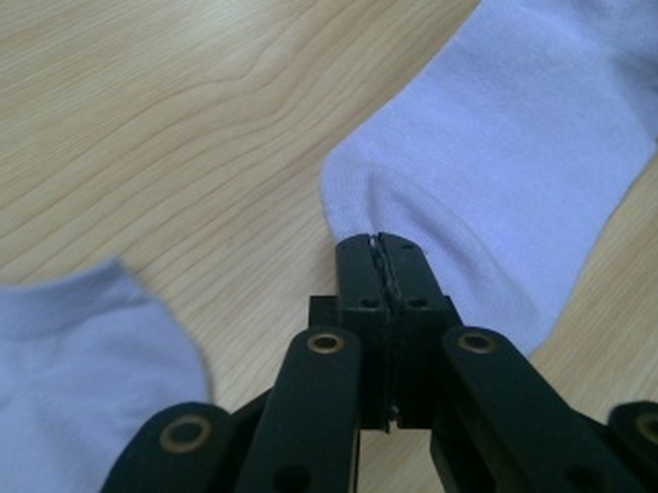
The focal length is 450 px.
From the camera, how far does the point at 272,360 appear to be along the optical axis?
0.149 metres

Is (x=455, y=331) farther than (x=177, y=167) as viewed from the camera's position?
No

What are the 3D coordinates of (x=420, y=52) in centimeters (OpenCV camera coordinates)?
(4.3, -9.0, 20.7)

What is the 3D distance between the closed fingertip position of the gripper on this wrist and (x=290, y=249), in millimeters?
57

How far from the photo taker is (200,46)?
0.203 metres

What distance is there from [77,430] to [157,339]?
3.4 centimetres

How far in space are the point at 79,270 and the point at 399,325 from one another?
13.1 centimetres

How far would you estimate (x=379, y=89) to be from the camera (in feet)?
0.648

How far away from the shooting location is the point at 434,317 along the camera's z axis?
2.95 inches

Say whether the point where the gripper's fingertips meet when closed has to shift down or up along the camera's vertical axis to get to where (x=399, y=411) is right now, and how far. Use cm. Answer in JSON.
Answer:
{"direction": "down", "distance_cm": 2.1}

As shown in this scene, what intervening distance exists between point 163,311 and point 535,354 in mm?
128

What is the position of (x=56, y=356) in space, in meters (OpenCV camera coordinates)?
(-0.086, 0.035, 0.140)

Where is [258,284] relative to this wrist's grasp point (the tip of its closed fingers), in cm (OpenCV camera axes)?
(-3.4, 0.6, 4.5)

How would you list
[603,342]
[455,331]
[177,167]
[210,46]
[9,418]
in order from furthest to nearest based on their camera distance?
1. [210,46]
2. [177,167]
3. [603,342]
4. [9,418]
5. [455,331]

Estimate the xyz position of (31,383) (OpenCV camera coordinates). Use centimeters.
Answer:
(-9.2, 4.2, 13.6)

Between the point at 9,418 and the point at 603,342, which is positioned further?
the point at 603,342

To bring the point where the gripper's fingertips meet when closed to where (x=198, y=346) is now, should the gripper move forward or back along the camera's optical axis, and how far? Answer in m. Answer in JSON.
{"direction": "forward", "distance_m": 0.036}

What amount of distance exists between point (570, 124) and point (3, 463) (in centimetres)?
21.0

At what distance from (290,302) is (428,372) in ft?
0.282

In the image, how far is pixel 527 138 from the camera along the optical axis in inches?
6.16

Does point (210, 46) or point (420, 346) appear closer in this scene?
point (420, 346)

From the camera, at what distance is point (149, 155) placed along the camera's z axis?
0.179 meters

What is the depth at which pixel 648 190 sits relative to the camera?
0.182m

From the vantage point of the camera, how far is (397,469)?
0.450 ft

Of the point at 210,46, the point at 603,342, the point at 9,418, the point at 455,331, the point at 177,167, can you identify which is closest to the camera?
the point at 455,331

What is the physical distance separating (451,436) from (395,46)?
185 millimetres

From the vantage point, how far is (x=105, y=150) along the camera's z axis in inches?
7.03
